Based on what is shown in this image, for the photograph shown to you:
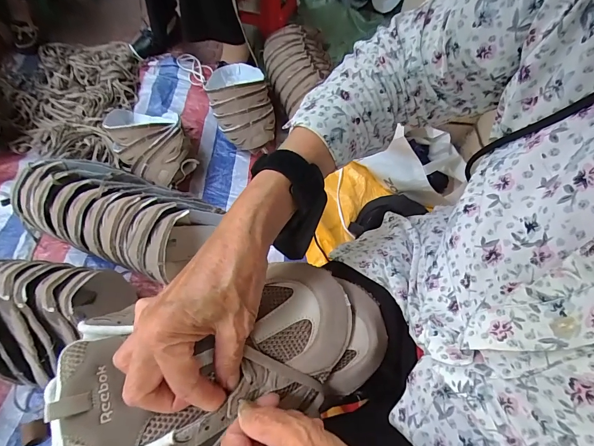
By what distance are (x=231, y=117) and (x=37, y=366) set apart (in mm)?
689

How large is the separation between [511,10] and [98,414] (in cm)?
38.1

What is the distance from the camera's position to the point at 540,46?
0.635ft

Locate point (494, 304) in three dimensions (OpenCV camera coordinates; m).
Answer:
(0.128, 0.053, 0.210)

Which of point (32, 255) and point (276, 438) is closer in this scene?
point (276, 438)

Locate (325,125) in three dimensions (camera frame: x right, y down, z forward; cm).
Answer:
(2.3, -7.8, 25.8)

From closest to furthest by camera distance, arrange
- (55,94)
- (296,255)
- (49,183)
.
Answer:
1. (296,255)
2. (49,183)
3. (55,94)

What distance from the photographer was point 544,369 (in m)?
0.184

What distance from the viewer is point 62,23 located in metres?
1.440

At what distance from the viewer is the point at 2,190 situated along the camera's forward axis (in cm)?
88.3

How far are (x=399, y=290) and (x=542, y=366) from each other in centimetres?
14.3

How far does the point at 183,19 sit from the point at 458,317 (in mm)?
1198

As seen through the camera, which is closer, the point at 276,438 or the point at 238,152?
the point at 276,438

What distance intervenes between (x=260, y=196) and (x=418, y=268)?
0.194m

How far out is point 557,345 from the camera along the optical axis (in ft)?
0.568

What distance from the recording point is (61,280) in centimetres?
63.6

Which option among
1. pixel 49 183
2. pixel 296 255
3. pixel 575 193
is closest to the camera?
pixel 575 193

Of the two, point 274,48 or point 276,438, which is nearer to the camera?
point 276,438

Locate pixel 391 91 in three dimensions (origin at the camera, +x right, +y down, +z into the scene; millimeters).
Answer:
(83, -116, 282)

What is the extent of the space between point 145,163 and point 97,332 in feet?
2.223

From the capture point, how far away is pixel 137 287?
2.533 feet

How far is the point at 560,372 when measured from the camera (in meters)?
0.177

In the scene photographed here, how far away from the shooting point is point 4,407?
64.3 centimetres
